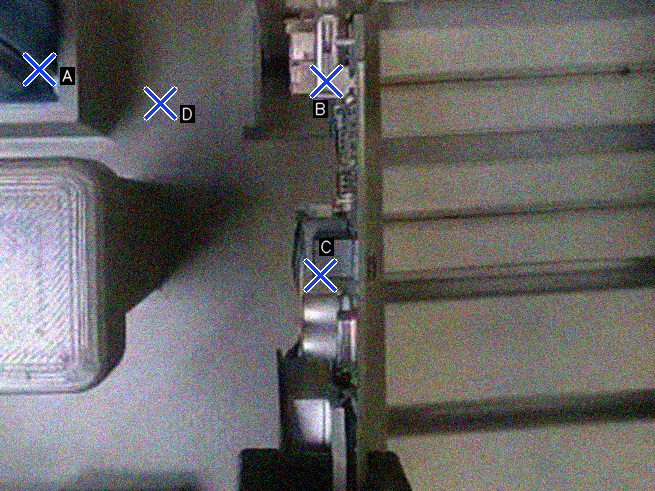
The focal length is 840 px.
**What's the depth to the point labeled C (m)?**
0.165 m

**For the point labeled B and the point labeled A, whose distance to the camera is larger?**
the point labeled A

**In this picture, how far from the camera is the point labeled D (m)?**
0.233 m

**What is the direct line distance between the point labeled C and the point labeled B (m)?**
0.038 m

